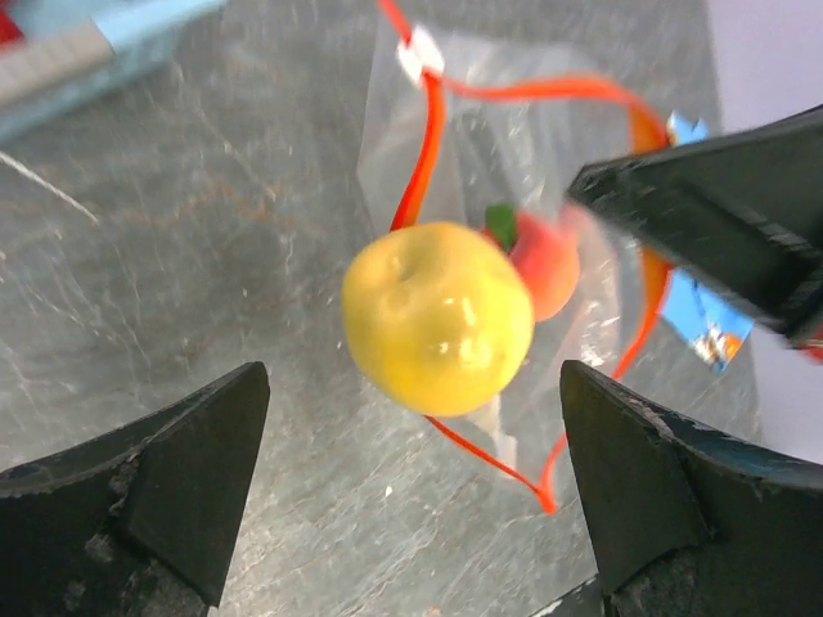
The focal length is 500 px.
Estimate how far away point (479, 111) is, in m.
0.386
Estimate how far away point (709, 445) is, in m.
0.085
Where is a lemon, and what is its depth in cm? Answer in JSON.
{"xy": [437, 318], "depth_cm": 16.8}
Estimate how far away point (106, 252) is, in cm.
23.3
